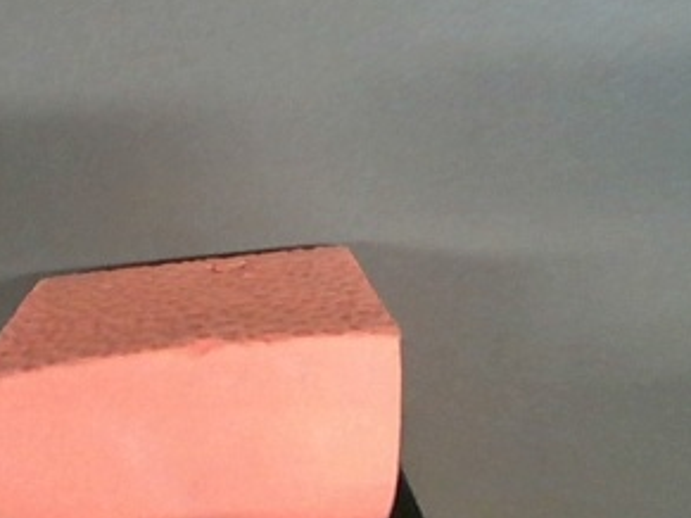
Prompt: Which is the closer of the two, point 24,286 or the orange block @ 188,400?
Response: orange block @ 188,400

Prompt: Which is the closer of the two, point 506,493 or point 243,58?
Response: point 243,58

Prompt: Which is the closer of the two, point 411,466 or point 36,417?
Response: point 36,417

Prompt: distance camera point 473,5
Report lengths in cm.
Response: 17.8

Prompt: Calculate the distance from point 36,417 to point 411,466. Report lengths in cm.
Response: 10.7

Prompt: Depth reading at point 1,134? Report lengths in cm.
Response: 17.8

Prompt: Quick check: how far is the orange block @ 188,400 from point 473,5? Report lengths in cm.
Response: 10.1

Prompt: how far is it point 1,134 to point 506,493
Report lengths in cm.
Response: 13.1

